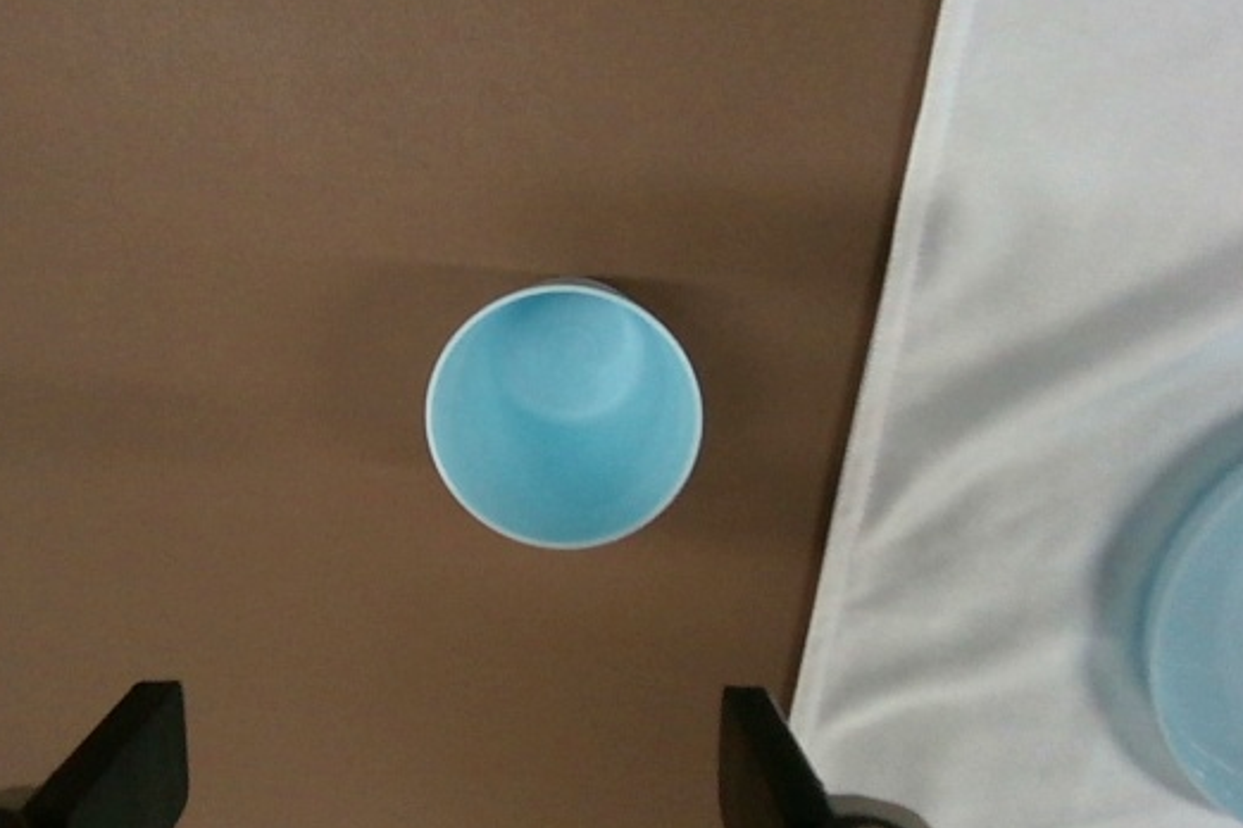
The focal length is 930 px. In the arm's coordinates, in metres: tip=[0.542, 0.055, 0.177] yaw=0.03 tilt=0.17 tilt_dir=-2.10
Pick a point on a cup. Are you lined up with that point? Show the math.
Cup: at (563, 410)
Going straight down, the gripper lands at: (510, 510)
Offset right in the image ≈ 0.014 m
Offset up in the image ≈ 0.014 m
Image right, in the arm's axes = (cos(yaw), sin(yaw)) = (cos(0.03), sin(0.03)) = (1.000, 0.030)
Image up, in the arm's axes = (-sin(yaw), cos(yaw)) = (-0.030, 1.000)
Move = offset right * image right + offset up * image up = 0.014 * (1.000, 0.030) + 0.014 * (-0.030, 1.000) = (0.014, 0.014) m
New position = tip + move = (0.542, 0.055) + (0.014, 0.014) = (0.556, 0.069) m
Length of the move = sqrt(0.014^2 + 0.014^2) = 0.01980 m
Lined up (within 0.02 m)? 0.01980 < 0.02, so yes
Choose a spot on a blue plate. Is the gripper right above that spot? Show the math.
Blue plate: at (1203, 631)
Going straight down, the gripper lands at: (510, 510)
Offset right in the image ≈ 0.251 m
Offset up in the image ≈ -0.072 m
Image right, in the arm's axes = (cos(yaw), sin(yaw)) = (cos(0.03), sin(0.03)) = (1.000, 0.030)
Image up, in the arm's axes = (-sin(yaw), cos(yaw)) = (-0.030, 1.000)
Move = offset right * image right + offset up * image up = 0.251 * (1.000, 0.030) + (-0.072) * (-0.030, 1.000) = (0.253, -0.064) m
New position = tip + move = (0.542, 0.055) + (0.253, -0.064) = (0.795, -0.009) m
Length of the move = sqrt(0.253^2 + (-0.064)^2) = 0.261 m
Lined up (within 0.02 m)? 0.261 >= 0.02, so no
